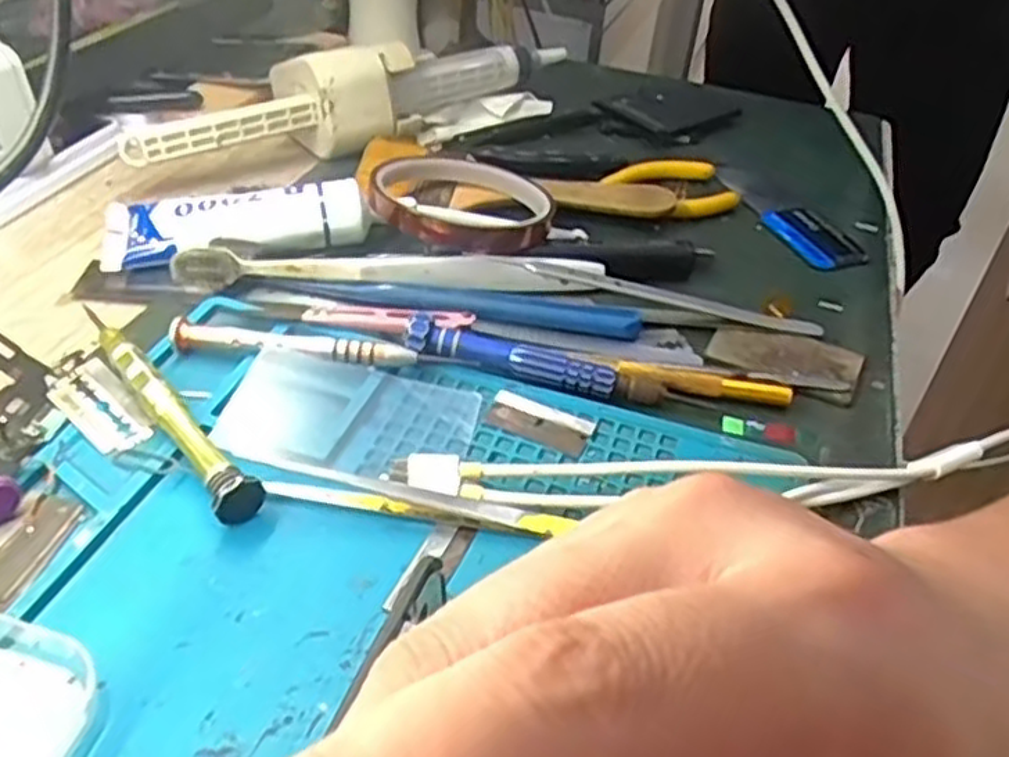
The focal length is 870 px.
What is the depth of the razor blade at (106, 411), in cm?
30.3
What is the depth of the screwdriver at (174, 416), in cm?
30.0
